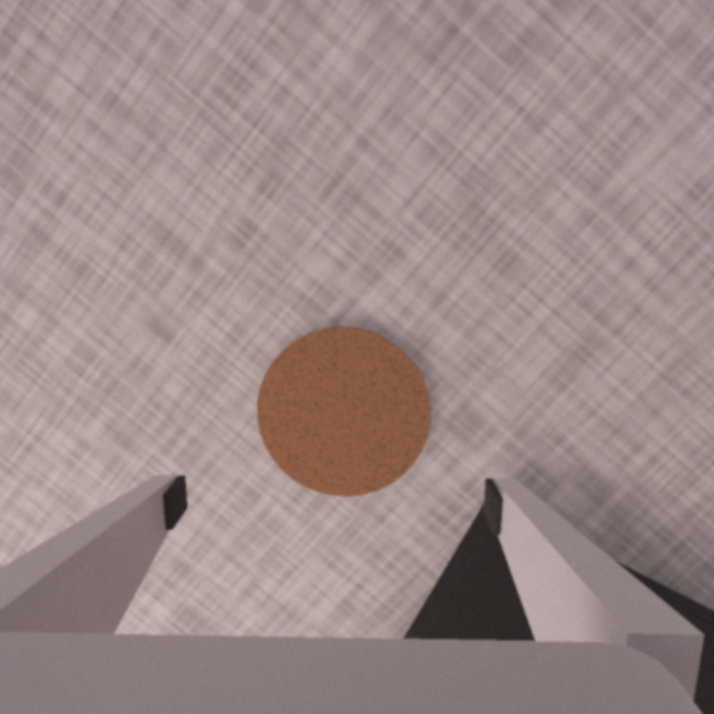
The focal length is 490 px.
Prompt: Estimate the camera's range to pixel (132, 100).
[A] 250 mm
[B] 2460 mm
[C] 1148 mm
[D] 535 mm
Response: [A] 250 mm

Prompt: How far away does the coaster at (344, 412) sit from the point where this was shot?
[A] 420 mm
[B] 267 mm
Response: [B] 267 mm

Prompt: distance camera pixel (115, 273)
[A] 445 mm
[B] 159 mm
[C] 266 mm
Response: [C] 266 mm

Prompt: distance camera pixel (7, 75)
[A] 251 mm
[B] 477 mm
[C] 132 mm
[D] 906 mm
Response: [A] 251 mm

